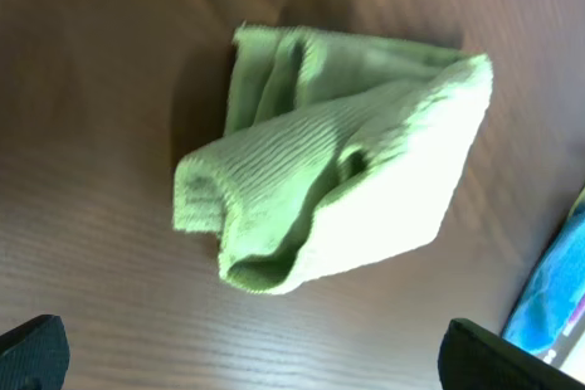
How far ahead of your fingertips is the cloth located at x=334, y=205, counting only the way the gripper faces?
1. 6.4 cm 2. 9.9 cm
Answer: 1
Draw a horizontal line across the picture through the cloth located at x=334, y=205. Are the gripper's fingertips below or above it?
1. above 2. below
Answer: 2
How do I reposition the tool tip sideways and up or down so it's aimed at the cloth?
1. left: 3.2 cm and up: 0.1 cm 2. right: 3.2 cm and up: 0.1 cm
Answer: 2
